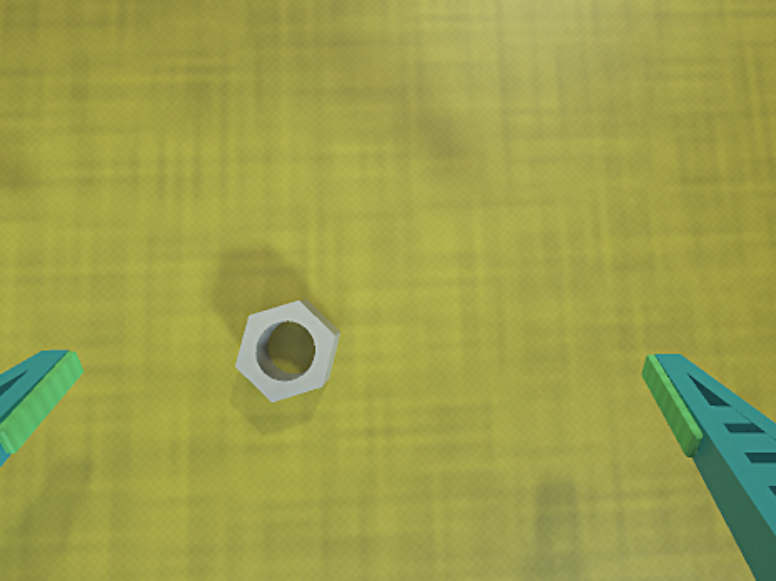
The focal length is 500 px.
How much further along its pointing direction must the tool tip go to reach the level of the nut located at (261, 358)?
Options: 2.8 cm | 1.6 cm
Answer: 1.6 cm
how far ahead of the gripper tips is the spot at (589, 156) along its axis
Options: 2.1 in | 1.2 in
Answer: 2.1 in
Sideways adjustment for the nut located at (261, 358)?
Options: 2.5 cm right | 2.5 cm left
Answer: 2.5 cm left
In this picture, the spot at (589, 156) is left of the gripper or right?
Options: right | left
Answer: right
